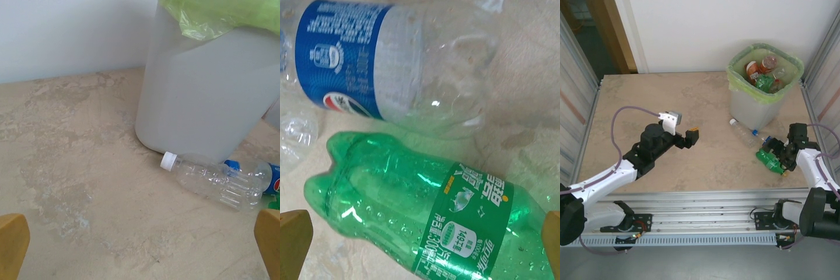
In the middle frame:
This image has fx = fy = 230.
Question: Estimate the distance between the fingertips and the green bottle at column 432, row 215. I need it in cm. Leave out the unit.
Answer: 0.4

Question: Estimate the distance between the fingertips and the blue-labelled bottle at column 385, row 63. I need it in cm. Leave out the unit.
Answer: 6.6

